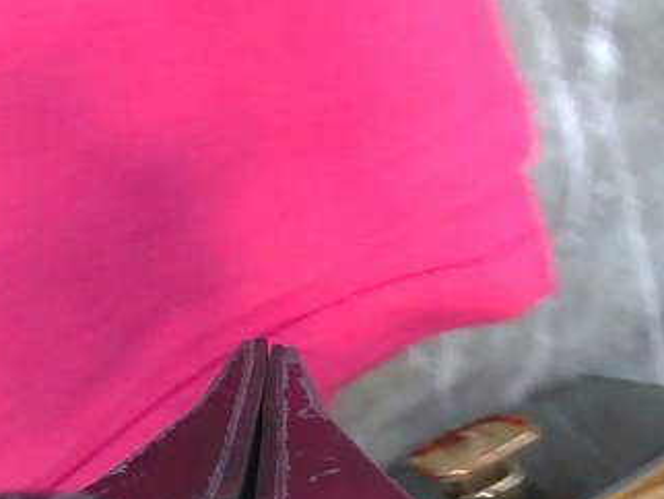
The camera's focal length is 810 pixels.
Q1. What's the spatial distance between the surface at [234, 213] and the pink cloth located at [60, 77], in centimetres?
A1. 5.6 centimetres

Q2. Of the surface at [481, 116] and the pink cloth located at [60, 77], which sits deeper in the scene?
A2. the surface at [481, 116]

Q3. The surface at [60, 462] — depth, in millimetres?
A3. 196 millimetres

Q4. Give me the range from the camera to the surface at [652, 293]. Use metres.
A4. 0.337 metres

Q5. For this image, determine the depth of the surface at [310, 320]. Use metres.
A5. 0.228 metres

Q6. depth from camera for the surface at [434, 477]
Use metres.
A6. 0.248 metres

